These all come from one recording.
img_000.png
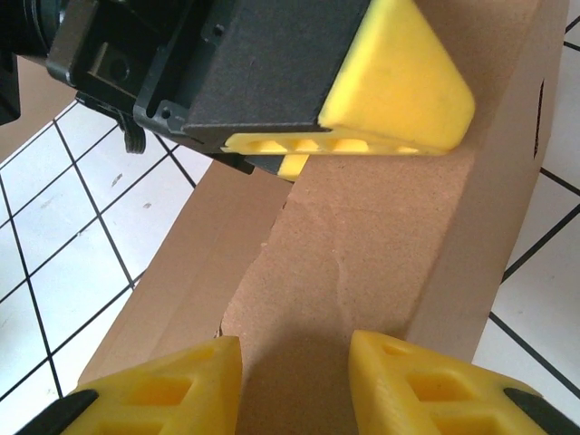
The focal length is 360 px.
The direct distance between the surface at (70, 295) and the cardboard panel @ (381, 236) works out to 34.5 cm.
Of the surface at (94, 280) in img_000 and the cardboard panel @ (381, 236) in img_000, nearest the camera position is the cardboard panel @ (381, 236) in img_000.
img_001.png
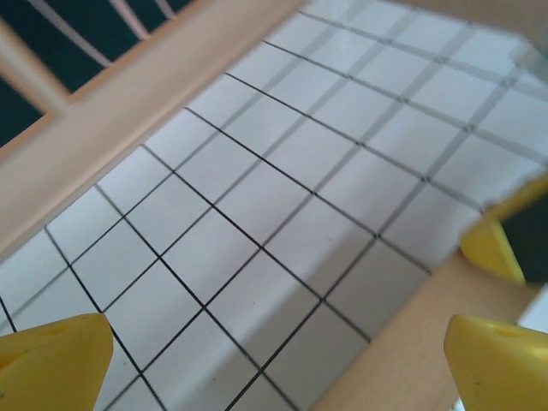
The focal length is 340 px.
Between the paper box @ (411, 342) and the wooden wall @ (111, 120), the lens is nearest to the paper box.
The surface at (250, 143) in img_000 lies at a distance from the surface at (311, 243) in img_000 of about 3.5 cm.
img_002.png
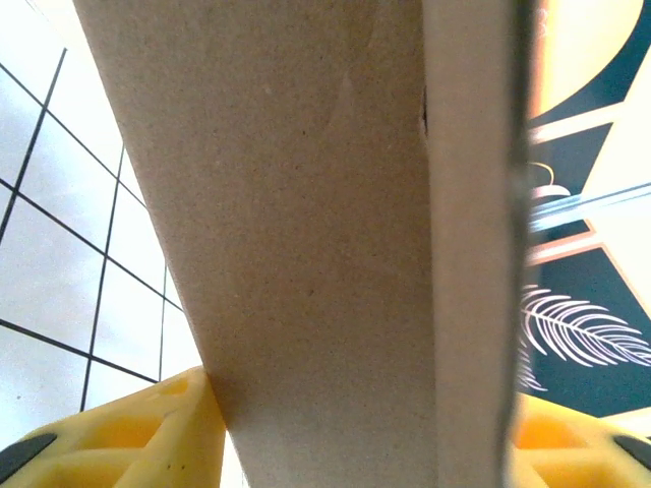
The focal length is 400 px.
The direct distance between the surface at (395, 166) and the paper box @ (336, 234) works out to 1.3 cm.
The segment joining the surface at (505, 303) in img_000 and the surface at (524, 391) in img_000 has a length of 18.8 cm.
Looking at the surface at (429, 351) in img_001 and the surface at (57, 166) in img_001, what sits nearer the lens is the surface at (429, 351) in img_001.
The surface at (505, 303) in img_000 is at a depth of 22.3 cm.
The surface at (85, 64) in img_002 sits 43.7 cm from the camera.
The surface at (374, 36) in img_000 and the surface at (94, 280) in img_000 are 35.0 cm apart.
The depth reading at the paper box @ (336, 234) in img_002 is 6.0 cm.
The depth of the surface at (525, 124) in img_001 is 43.0 cm.
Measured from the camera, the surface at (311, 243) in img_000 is 10.8 cm away.
